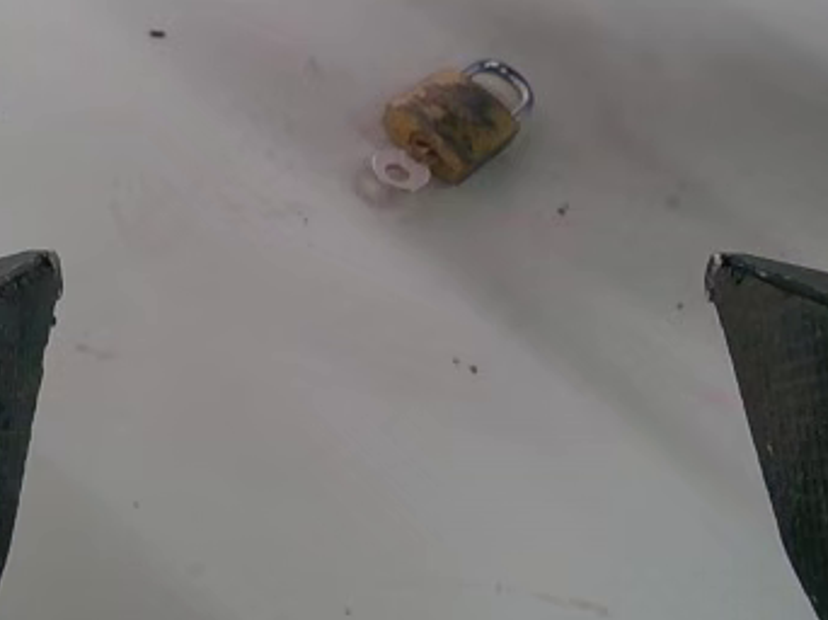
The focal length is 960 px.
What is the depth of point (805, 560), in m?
0.08
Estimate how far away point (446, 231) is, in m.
0.20
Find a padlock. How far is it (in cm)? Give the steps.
Location: (451, 122)
Edge pixels: (422, 80), (477, 169)
Size in the image = sqrt((477 - 422)^2 + (169 - 80)^2) = 105 px
Actual size ≈ 2.4 cm
Depth = focal length * actual size / size in the image = 960 * 2.4 / 105 = 21.9 cm
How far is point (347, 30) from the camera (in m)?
0.23
